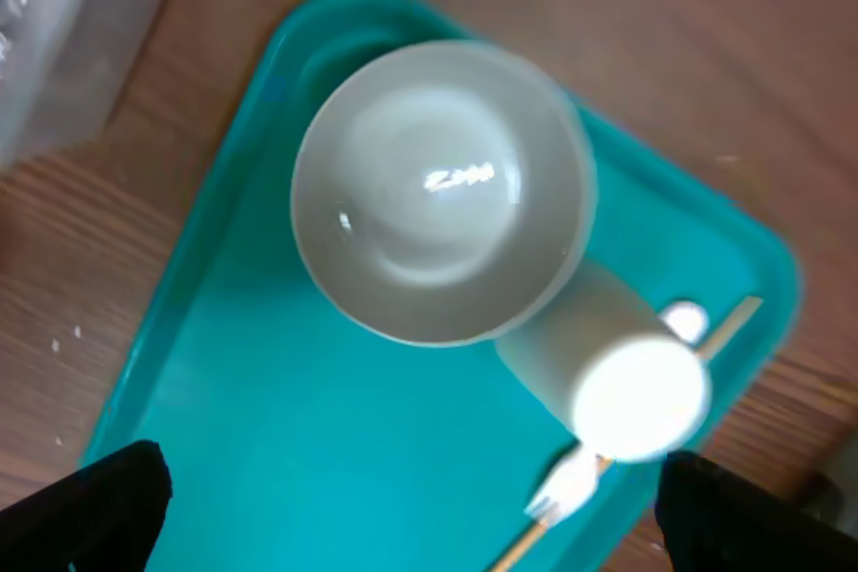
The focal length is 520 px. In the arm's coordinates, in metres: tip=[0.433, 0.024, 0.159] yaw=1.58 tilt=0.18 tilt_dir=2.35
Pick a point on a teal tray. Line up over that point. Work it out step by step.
Teal tray: at (361, 447)
Spot straight below the gripper: (370, 249)
Offset right in the image ≈ -0.007 m
Offset up in the image ≈ -0.117 m
Image right, in the arm's axes = (cos(yaw), sin(yaw)) = (cos(1.58), sin(1.58)) = (-0.009, 1.000)
Image up, in the arm's axes = (-sin(yaw), cos(yaw)) = (-1.000, -0.009)
Move = offset right * image right + offset up * image up = -0.007 * (-0.009, 1.000) + (-0.117) * (-1.000, -0.009) = (0.117, -0.006) m
Goal = tip + move = (0.433, 0.024) + (0.117, -0.006) = (0.550, 0.018) m
Length of the move = sqrt(0.117^2 + (-0.006)^2) = 0.117 m
Lined up already (within 0.02 m)? 0.117 >= 0.02, so no
